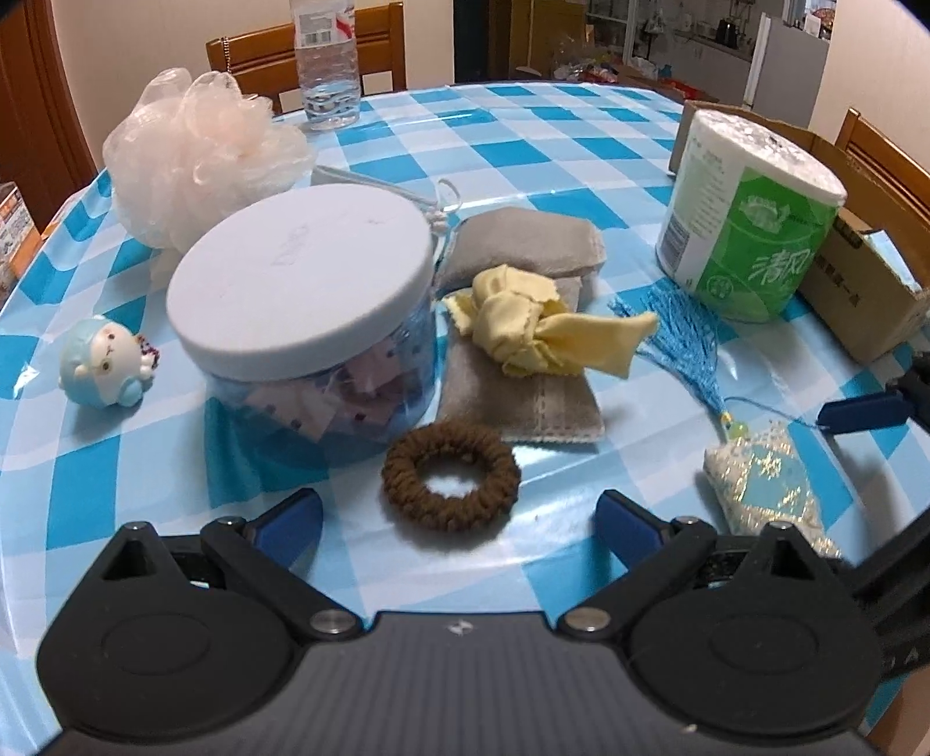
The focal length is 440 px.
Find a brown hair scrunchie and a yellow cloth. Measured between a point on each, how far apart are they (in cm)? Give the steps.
Brown hair scrunchie: at (453, 439), depth ~ 15.6 cm
Yellow cloth: at (511, 313), depth ~ 15.5 cm
Difference in the image plane ~ 5.0 cm
Depth difference = 15.6 - 15.5 = 0.1 cm
Distance = sqrt(difference in the image plane**2 + depth difference**2) = sqrt(5.0**2 + 0.1**2) = 5.0 cm
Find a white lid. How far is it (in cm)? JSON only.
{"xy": [308, 277], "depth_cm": 12.6}
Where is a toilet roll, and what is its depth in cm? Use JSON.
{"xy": [754, 206], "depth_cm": 16.4}
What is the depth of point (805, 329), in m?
0.216
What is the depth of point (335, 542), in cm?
14.6
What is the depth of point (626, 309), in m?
0.220
